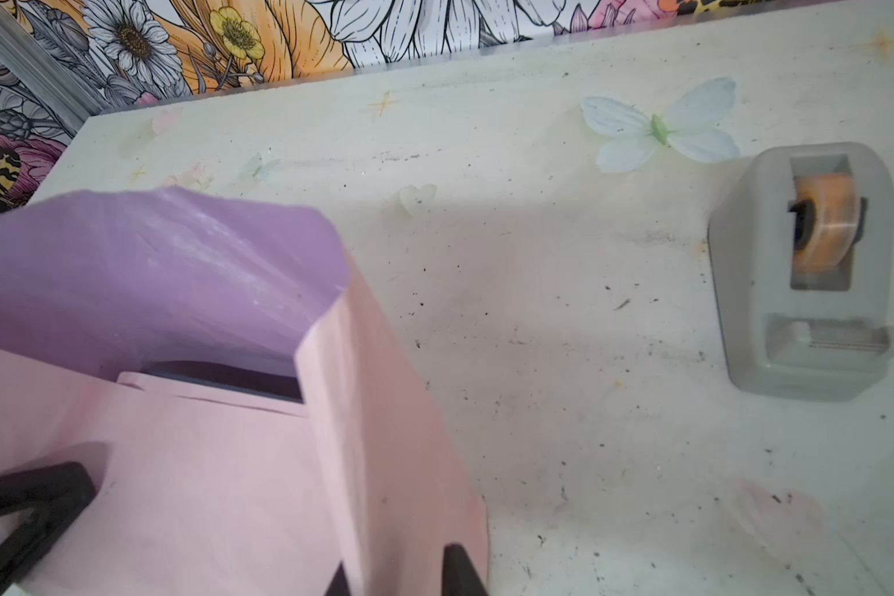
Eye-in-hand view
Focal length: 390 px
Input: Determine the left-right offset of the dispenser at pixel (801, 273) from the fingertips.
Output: 19.8 centimetres to the right
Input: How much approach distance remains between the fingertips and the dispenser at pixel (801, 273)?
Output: Approx. 12.2 centimetres
